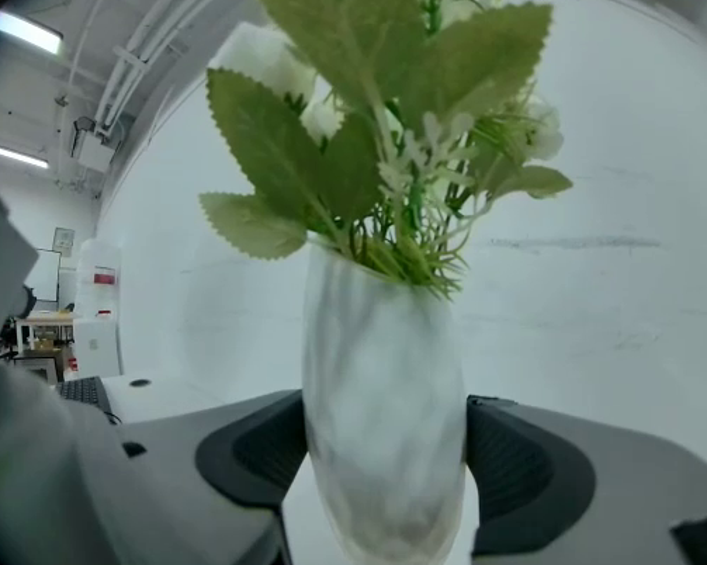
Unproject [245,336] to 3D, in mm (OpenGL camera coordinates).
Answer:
(-212, -102, -392)

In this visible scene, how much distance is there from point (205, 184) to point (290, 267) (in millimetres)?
467

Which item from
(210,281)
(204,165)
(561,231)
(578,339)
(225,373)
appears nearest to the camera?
(578,339)

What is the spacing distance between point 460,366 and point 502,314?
8.3 cm

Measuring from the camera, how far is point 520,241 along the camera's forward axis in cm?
21.6

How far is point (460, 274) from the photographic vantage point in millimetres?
245

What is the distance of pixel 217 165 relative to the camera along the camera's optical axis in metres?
0.547

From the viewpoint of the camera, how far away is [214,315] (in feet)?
1.460

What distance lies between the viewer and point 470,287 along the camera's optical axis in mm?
238

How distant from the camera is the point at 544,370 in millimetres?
183

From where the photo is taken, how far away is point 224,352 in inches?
16.47

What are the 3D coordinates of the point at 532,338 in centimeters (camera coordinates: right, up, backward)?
(21.3, -6.6, -19.6)

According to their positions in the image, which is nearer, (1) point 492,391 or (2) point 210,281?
(1) point 492,391

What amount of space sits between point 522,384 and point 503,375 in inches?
1.06

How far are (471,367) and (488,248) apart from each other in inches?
6.05

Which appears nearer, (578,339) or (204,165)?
(578,339)

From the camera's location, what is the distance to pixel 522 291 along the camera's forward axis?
209 mm
